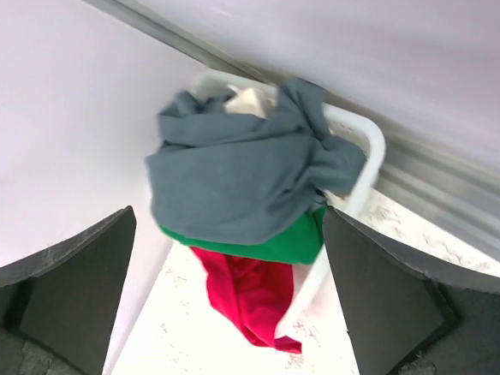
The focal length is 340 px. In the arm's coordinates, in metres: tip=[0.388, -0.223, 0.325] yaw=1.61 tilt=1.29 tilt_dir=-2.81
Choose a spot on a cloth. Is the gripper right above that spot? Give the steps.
Cloth: pixel (230, 174)
Where the gripper would land: (435, 248)
Error right in the picture ≈ -0.141 m
Error up in the picture ≈ 0.081 m
Picture right, in the arm's axes = (cos(yaw), sin(yaw)) = (cos(1.61), sin(1.61)) = (-0.039, 0.999)
Picture up, in the arm's axes = (-sin(yaw), cos(yaw)) = (-0.999, -0.039)
Move = error right × picture right + error up × picture up = -0.141 × (-0.039, 0.999) + 0.081 × (-0.999, -0.039) = (-0.075, -0.144) m
New position = tip + move = (0.388, -0.223) + (-0.075, -0.144) = (0.313, -0.367) m
Distance to move = √((-0.075)² + (-0.144)²) = 0.162 m
Lined up (within 0.02 m)? 0.162 ≥ 0.02, so no
